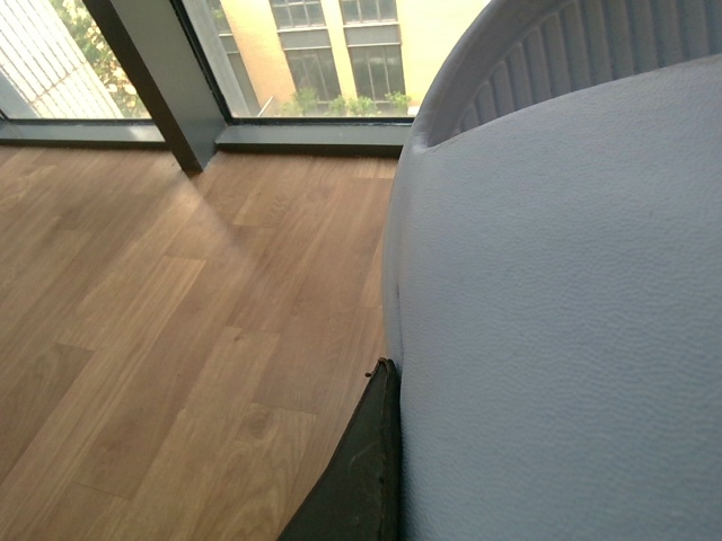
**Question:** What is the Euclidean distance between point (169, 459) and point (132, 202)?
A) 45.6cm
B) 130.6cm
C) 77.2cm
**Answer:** C

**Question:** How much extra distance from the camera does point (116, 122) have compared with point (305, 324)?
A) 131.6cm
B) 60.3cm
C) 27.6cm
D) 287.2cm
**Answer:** B

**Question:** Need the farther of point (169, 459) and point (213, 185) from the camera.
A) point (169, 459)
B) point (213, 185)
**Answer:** B

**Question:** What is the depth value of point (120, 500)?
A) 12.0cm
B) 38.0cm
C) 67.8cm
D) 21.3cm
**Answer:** C

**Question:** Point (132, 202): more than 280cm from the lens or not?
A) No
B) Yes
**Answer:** A

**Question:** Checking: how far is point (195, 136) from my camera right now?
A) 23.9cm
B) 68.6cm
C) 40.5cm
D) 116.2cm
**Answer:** D

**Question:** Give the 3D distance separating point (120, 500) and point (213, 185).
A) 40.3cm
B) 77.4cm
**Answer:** B

